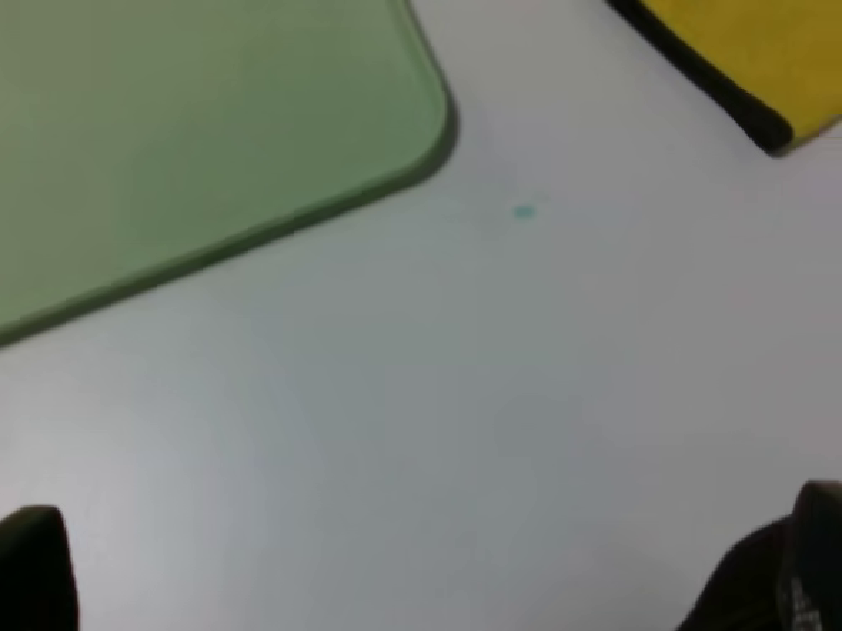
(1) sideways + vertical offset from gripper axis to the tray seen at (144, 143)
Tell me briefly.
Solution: Shift 11.4 cm to the left and 0.7 cm up.
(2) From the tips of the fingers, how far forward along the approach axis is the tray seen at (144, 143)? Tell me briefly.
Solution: Looks like 29.8 cm.
